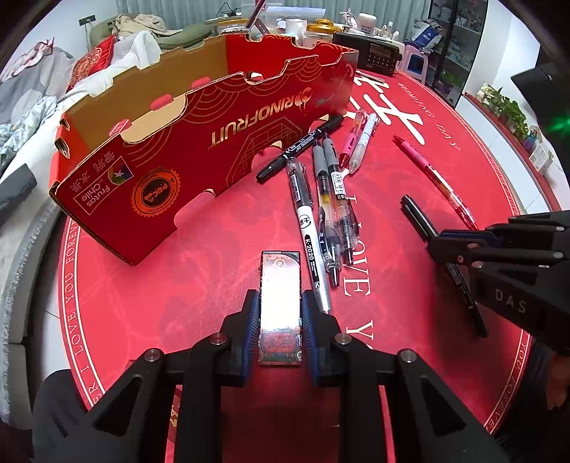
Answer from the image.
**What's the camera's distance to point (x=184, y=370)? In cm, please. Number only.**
6.5

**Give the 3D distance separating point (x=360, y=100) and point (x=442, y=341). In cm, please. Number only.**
32.1

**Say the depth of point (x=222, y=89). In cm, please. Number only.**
10.0

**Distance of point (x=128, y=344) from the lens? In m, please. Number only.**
0.110

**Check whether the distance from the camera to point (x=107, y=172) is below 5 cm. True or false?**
false

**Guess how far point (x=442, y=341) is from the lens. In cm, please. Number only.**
11.1

